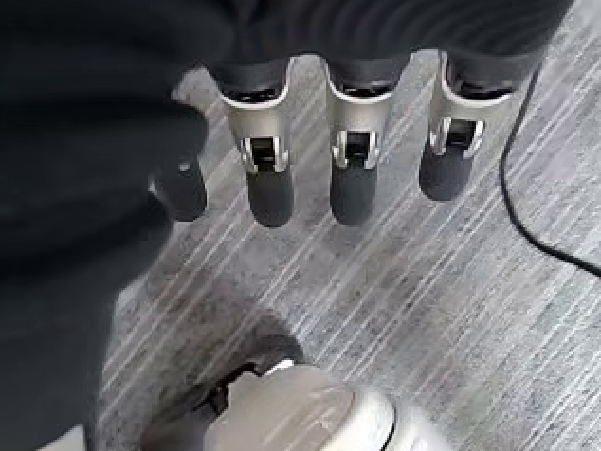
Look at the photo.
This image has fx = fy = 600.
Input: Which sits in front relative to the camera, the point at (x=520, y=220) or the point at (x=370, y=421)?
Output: the point at (x=370, y=421)
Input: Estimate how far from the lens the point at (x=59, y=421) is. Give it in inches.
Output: approx. 3 inches
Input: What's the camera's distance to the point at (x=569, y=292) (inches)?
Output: approx. 23 inches
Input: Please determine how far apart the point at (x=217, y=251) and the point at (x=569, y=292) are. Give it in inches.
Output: approx. 14 inches
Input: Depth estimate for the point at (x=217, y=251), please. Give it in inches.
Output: approx. 22 inches
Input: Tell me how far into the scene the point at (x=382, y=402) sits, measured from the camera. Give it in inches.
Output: approx. 9 inches
